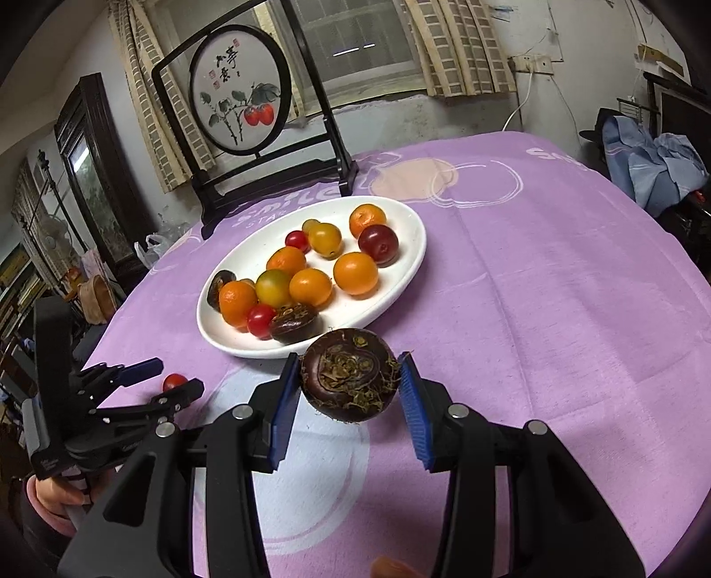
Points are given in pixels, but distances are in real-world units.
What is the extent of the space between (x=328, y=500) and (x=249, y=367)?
139mm

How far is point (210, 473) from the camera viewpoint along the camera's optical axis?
0.050m

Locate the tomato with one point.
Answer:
(174, 381)

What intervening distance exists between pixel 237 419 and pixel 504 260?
244mm

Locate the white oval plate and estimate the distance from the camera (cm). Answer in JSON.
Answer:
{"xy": [400, 285], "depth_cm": 19.8}

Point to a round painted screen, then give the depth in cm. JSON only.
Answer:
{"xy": [240, 89], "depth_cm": 39.3}

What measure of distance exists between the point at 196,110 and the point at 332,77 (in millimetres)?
685

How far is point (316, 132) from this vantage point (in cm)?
101.7

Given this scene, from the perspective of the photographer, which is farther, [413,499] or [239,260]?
[239,260]

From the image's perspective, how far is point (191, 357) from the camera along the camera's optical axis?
260mm

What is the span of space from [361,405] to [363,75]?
1189 millimetres

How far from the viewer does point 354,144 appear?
40.82 inches

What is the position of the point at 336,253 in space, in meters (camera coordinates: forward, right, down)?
(0.312, -0.018, -0.042)

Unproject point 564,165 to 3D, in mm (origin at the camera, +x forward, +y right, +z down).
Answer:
(319, 357, -210)

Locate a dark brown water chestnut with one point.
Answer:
(349, 374)

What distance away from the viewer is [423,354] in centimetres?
18.8

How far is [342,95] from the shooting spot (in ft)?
3.002

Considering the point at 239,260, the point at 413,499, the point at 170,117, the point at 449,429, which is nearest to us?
the point at 449,429

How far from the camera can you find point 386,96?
2.885ft

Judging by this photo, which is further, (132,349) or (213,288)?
(132,349)

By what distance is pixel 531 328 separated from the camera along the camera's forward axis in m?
0.168
